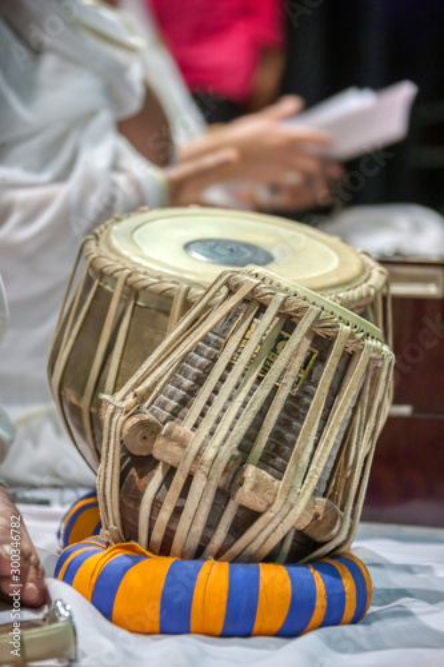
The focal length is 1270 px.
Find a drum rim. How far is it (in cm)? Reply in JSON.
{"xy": [196, 290], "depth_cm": 94.1}
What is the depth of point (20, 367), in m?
1.312
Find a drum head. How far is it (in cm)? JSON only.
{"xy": [231, 247], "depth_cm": 100.6}
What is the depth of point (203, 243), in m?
1.008
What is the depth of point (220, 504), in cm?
87.3
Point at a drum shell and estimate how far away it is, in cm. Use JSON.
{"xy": [144, 324], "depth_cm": 96.7}
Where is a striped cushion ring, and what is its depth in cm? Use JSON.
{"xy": [215, 591], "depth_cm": 85.0}
